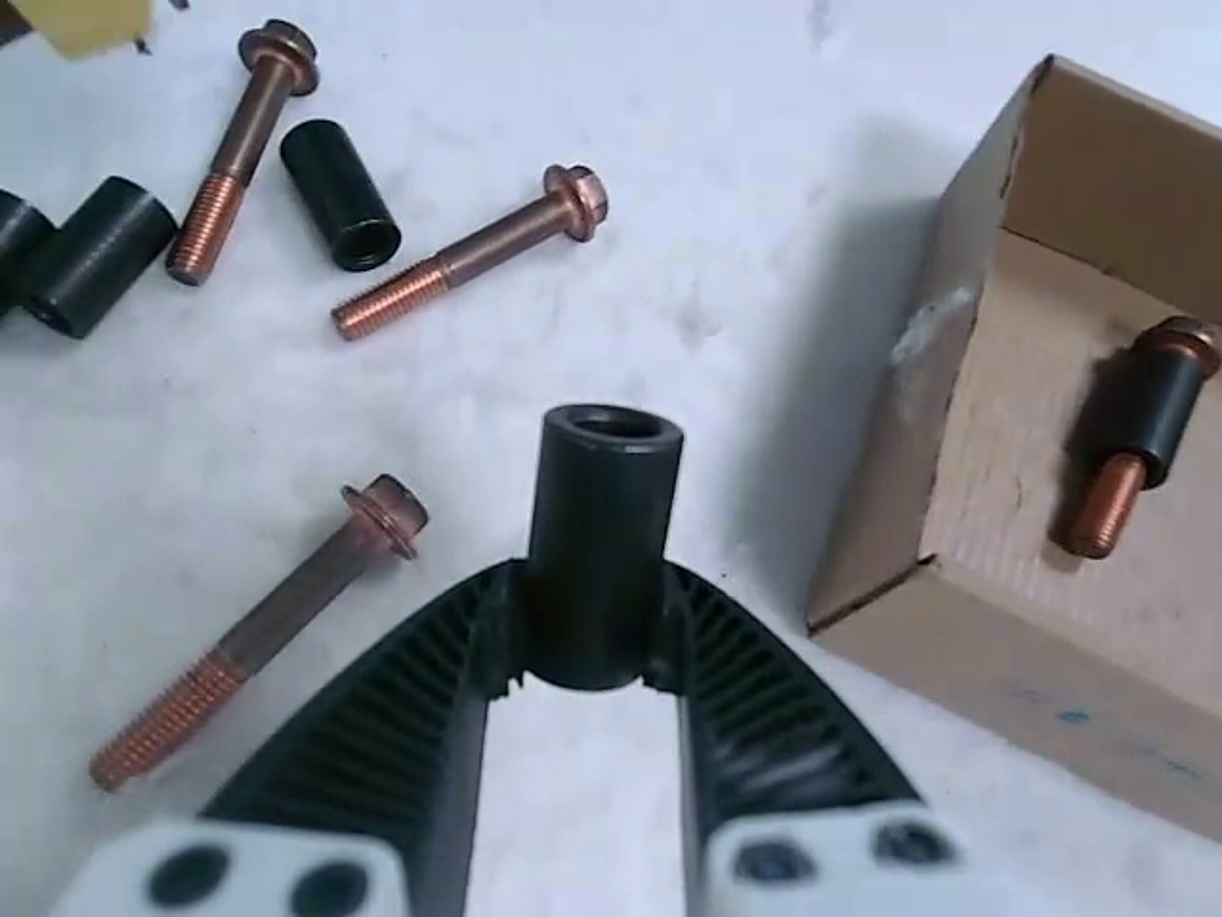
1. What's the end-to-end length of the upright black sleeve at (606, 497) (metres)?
0.039 metres
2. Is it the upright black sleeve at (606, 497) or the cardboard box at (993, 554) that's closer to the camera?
The upright black sleeve
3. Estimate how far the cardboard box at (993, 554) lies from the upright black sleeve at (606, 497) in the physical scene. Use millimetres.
135 millimetres
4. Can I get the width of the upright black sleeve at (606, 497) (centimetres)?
1.8 centimetres
